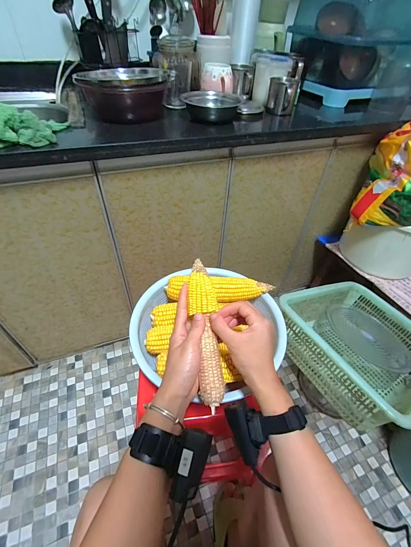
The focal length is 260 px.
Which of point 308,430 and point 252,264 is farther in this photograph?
point 252,264

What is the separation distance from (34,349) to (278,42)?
54.03 inches

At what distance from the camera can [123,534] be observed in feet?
0.854

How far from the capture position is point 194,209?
2.514 feet

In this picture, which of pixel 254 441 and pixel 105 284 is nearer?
pixel 254 441

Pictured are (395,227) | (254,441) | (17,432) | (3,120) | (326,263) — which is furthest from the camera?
(326,263)

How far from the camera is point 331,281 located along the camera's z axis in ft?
3.896

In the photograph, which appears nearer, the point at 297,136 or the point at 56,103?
the point at 297,136

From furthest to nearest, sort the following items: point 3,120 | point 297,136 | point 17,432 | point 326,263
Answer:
point 326,263, point 17,432, point 297,136, point 3,120

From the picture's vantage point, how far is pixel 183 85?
0.729m

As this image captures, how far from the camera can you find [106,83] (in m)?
0.588

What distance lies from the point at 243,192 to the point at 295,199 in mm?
208

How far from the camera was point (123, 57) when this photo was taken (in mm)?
834

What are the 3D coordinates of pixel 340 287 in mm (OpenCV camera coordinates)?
(430, 43, 832)

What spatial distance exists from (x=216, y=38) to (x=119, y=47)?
0.985 feet

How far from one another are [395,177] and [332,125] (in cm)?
23.4

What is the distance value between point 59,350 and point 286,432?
0.934 m

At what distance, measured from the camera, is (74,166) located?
568 millimetres

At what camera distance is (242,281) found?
550 millimetres

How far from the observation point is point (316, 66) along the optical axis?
2.918ft

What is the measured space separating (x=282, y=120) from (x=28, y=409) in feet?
4.127

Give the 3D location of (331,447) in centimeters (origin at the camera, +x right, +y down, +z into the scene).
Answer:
(41.8, 58.0, 86.7)

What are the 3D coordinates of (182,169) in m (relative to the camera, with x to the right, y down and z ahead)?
(-0.060, -0.269, 0.671)
